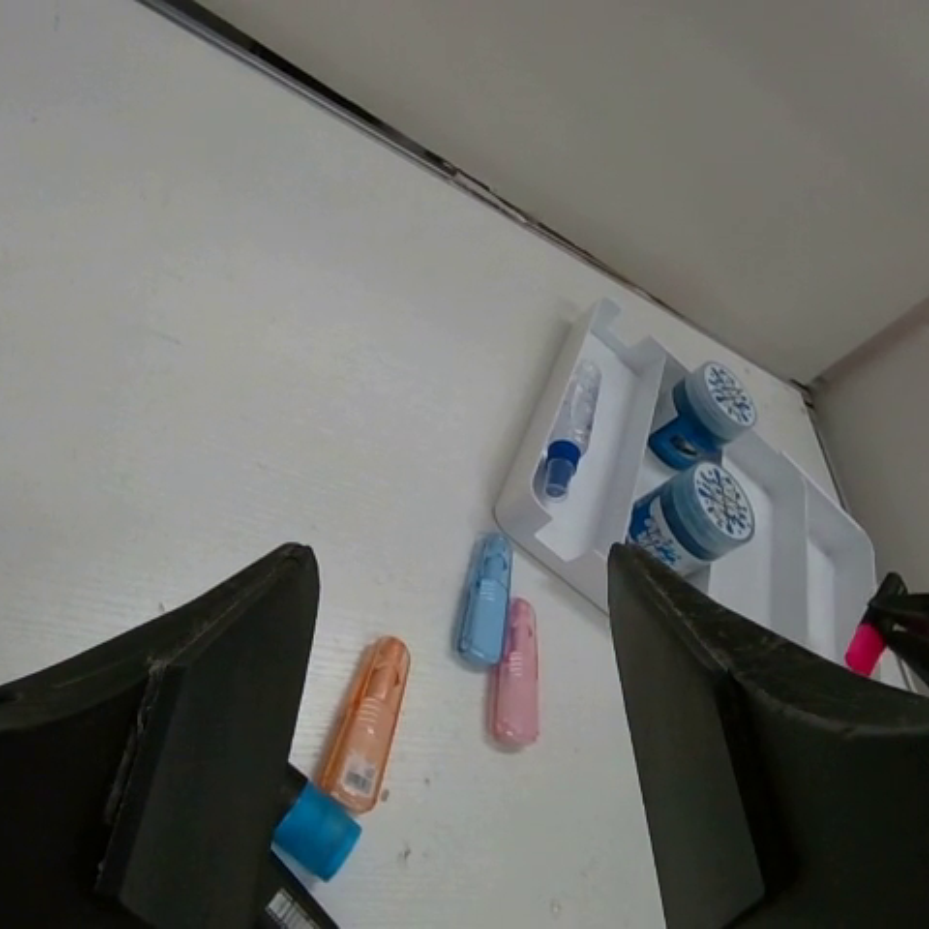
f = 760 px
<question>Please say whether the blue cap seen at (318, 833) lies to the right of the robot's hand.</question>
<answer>no</answer>
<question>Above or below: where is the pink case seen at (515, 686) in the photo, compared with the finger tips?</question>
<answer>The pink case seen at (515, 686) appears below the finger tips in the photo.</answer>
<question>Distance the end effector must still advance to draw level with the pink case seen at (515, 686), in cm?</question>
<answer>About 9 cm.</answer>
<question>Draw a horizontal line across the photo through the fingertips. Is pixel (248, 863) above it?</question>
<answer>No.</answer>
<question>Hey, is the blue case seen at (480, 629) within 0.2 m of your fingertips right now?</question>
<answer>no</answer>
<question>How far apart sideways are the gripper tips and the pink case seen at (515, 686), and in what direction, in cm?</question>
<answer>2 cm to the right.</answer>
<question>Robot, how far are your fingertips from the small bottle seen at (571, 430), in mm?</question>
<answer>That's about 386 mm.</answer>
